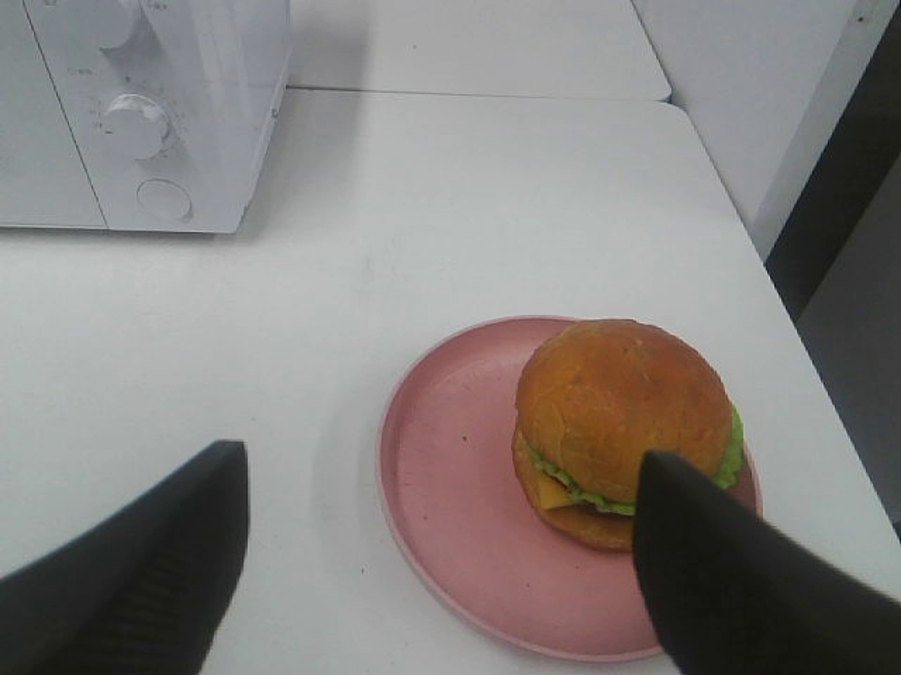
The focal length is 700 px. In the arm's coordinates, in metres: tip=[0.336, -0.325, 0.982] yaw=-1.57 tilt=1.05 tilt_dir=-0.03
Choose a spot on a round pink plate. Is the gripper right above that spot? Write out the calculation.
Round pink plate: pixel (451, 484)
Where the gripper would land: below the picture
Gap right in the picture ≈ 0.018 m
Gap up in the picture ≈ 0.117 m
Picture right, in the arm's axes = (cos(yaw), sin(yaw)) = (cos(-1.57), sin(-1.57)) = (0.001, -1.000)
Picture up, in the arm's axes = (-sin(yaw), cos(yaw)) = (1.000, 0.001)
Move = gap right · picture right + gap up · picture up = 0.018 · (0.001, -1.000) + 0.117 · (1.000, 0.001) = (0.117, -0.018) m
New position = tip + move = (0.336, -0.325) + (0.117, -0.018) = (0.453, -0.343) m
Distance to move = √(0.117² + (-0.018)²) = 0.118 m
Lined up (within 0.02 m)? 0.118 ≥ 0.02, so no
